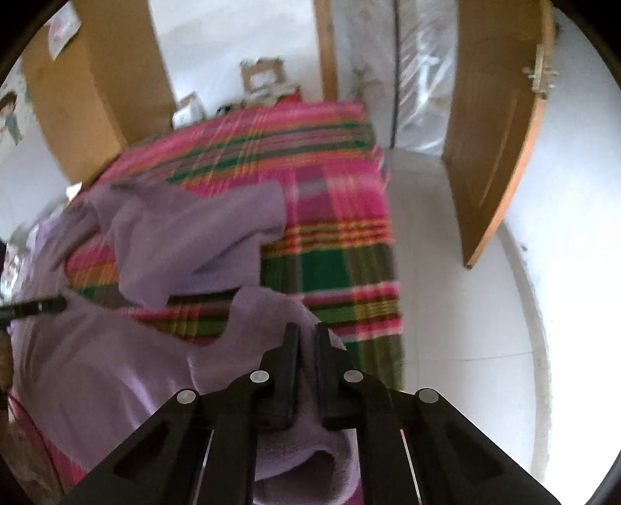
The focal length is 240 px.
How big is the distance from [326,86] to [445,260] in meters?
1.10

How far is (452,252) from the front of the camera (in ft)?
3.26

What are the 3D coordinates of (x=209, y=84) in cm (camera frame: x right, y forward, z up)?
(-60.3, 104.3, 109.6)

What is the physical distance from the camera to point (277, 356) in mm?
92

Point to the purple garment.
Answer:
[108,349]

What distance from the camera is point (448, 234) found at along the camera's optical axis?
1.05 meters

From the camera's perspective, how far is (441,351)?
756 millimetres

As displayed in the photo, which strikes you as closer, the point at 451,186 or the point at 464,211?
the point at 464,211

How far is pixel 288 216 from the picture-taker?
205 mm

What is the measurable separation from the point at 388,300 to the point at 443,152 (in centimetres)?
172.9

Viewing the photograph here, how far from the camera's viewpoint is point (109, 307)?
171 millimetres

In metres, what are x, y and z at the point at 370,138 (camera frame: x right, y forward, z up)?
(0.084, 0.291, 0.177)

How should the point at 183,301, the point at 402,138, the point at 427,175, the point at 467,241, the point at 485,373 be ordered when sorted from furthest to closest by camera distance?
the point at 402,138
the point at 427,175
the point at 467,241
the point at 485,373
the point at 183,301

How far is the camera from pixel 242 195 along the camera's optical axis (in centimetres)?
18.3

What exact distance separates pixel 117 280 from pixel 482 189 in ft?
3.78

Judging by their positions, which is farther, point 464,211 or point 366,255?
point 464,211

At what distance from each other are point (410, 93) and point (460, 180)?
719mm

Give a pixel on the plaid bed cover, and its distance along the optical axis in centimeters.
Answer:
[330,217], 20.0 centimeters

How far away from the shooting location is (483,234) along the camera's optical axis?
77.6 centimetres

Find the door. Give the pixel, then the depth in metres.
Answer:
(496, 136), 0.593 metres
